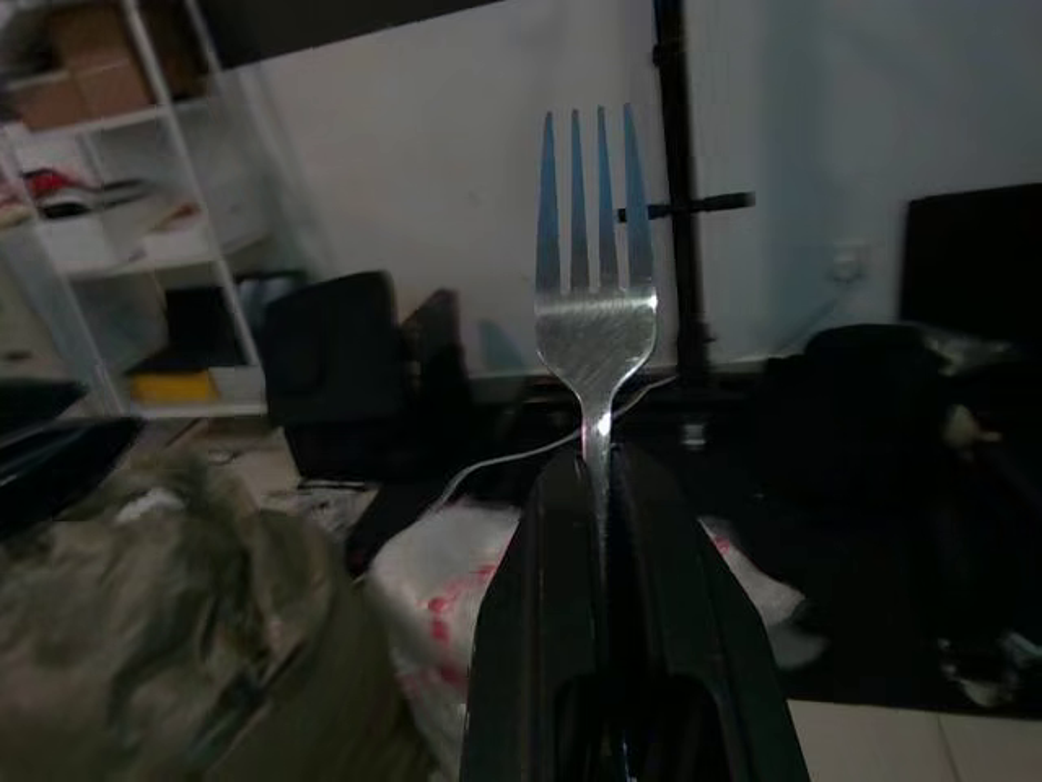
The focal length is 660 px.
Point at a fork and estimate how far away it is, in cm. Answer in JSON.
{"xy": [595, 334], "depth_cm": 11.8}
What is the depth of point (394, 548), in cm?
100.4
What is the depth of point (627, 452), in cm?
9.8
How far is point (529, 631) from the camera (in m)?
0.07
